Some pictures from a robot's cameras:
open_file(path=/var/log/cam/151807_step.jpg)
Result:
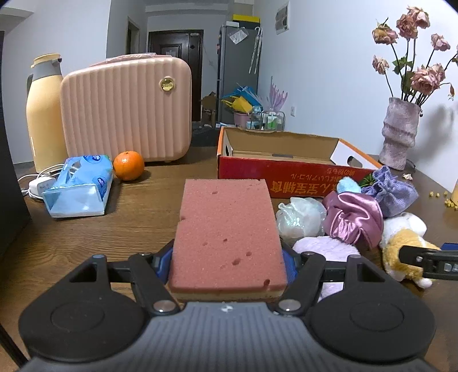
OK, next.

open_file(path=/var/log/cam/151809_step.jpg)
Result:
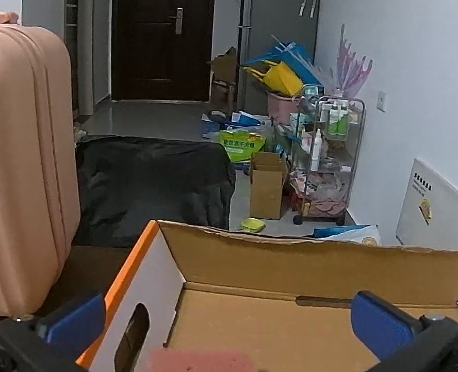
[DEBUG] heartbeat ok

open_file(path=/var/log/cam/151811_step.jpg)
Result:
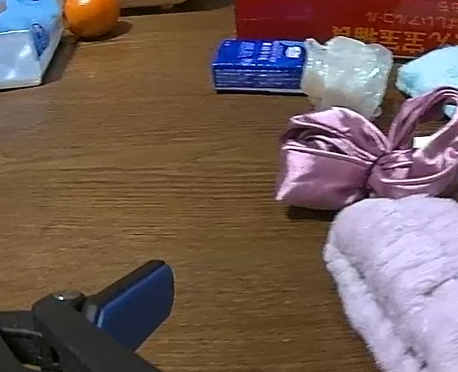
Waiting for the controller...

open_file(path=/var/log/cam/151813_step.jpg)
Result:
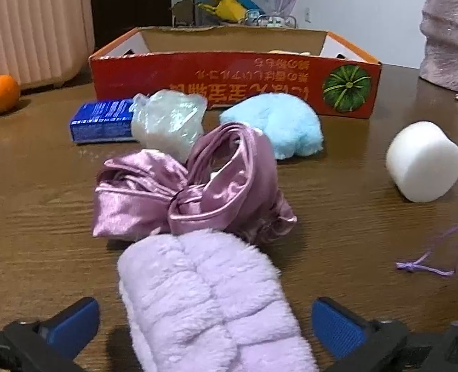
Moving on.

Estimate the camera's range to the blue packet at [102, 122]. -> 299 millimetres
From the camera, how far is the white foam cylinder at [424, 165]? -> 224 millimetres
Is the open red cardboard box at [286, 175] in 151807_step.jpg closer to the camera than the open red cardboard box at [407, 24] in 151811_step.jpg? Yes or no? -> yes
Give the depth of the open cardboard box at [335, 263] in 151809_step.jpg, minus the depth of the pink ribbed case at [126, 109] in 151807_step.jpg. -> -53 millimetres
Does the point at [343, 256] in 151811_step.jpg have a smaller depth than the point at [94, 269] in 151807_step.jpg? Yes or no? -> no
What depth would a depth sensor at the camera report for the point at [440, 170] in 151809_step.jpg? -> 1131 millimetres
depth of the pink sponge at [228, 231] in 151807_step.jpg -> 131 millimetres
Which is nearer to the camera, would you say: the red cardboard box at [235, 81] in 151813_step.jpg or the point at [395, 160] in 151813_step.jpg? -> the point at [395, 160] in 151813_step.jpg
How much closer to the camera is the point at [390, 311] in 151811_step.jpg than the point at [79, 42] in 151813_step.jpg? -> 284 millimetres
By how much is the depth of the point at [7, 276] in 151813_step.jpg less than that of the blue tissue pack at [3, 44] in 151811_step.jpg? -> 227 millimetres
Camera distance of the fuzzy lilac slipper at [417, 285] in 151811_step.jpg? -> 164 millimetres
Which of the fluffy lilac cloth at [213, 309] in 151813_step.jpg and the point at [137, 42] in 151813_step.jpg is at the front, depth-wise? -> the fluffy lilac cloth at [213, 309] in 151813_step.jpg
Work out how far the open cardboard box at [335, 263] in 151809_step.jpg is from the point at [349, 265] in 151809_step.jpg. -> 13 millimetres
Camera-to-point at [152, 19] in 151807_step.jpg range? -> 3133 millimetres
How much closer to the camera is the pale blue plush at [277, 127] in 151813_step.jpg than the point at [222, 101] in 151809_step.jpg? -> 3762 millimetres
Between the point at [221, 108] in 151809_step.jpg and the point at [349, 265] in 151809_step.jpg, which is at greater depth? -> the point at [221, 108] in 151809_step.jpg
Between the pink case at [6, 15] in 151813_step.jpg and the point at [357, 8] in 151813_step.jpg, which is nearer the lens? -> the pink case at [6, 15] in 151813_step.jpg
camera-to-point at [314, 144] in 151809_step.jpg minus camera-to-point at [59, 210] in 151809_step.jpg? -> 1524 millimetres
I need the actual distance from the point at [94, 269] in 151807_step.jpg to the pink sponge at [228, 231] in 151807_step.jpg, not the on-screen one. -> 81 millimetres
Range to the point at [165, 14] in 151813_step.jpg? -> 4159 millimetres
